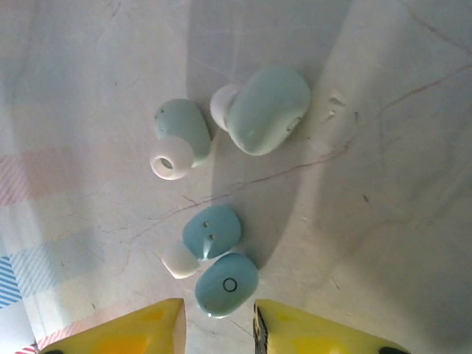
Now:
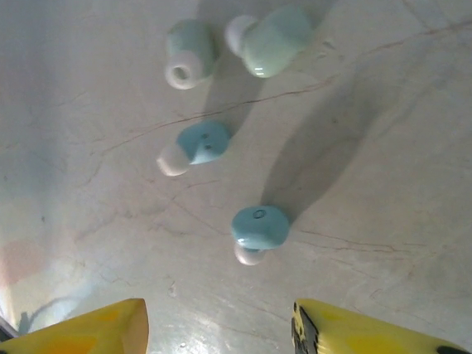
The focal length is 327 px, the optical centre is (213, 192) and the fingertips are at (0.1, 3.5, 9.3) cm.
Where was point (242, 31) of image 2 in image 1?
[225, 105]
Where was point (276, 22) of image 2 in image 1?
[258, 90]
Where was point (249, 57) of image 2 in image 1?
[236, 135]
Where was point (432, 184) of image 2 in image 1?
out of view
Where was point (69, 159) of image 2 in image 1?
[104, 248]
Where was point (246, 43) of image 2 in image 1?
[229, 119]
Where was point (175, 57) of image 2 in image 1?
[157, 146]
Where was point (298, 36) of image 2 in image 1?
[292, 100]
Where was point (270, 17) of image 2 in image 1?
[248, 83]
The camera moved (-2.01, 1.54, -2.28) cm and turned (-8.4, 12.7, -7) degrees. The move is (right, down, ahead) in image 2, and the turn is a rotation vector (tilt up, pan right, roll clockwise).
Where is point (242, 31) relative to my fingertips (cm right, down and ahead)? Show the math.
Match in image 1: (225, 105)
Lens distortion: small
Corrected for the turn = (225, 105) rotated by (8.4, -12.7, 7) degrees = (165, 47)
Parallax in x = 165 − 242 = -77 px
Pixels from centre = 165 − 213 = -48 px
Depth = (focal length × move right − pixels from centre × move ahead) / parallax = (327 × (-2.01) − (-48) × (-2.28)) / (-77) = (-657.27 − 109.44) / (-77) = -766.71 / (-77) = 10.0 cm
Right of the camera = (x − centre x) × depth / focal length = (242 − 213) × 10.0 / 327 = 0.9 cm
Down from the camera = (y − centre y) × depth / focal length = (31 − 192) × 10.0 / 327 = -4.9 cm
From the fingertips = (right, down, depth) − fingertips = (0.9, -4.9, 10.0) − (0.1, 3.5, 9.3) = (0.8, -8.4, 0.7) cm
Between the fingers? no
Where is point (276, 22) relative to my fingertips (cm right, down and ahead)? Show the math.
Match in image 1: (258, 90)
Lens distortion: small
Corrected for the turn = (258, 90) rotated by (8.4, -12.7, 7) degrees = (201, 38)
Parallax in x = 201 − 276 = -75 px
Pixels from centre = 201 − 213 = -12 px
Depth = (focal length × move right − pixels from centre × move ahead) / parallax = (327 × (-2.01) − (-12) × (-2.28)) / (-75) = (-657.27 − 27.36) / (-75) = -684.63 / (-75) = 9.1 cm
Right of the camera = (x − centre x) × depth / focal length = (276 − 213) × 9.1 / 327 = 1.8 cm
Down from the camera = (y − centre y) × depth / focal length = (22 − 192) × 9.1 / 327 = -4.7 cm
From the fingertips = (right, down, depth) − fingertips = (1.8, -4.7, 9.1) − (0.1, 3.5, 9.3) = (1.7, -8.2, -0.2) cm
Between the fingers? no
